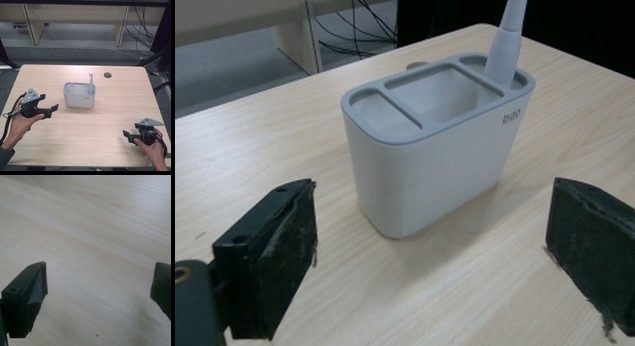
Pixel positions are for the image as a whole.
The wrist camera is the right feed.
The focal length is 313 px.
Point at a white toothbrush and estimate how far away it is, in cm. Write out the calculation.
Location: (507, 45)
Opposite edges: (494, 38), (519, 45)
Apparent span = √((519 − 494)² + (45 − 38)²) = 26 px
Physical span ≈ 1.9 cm
Depth = focal length × physical span ÷ apparent span = 313 × 1.9 ÷ 26 = 22.9 cm
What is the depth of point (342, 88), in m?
0.448
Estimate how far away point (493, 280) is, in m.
0.250
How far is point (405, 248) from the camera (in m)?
0.267
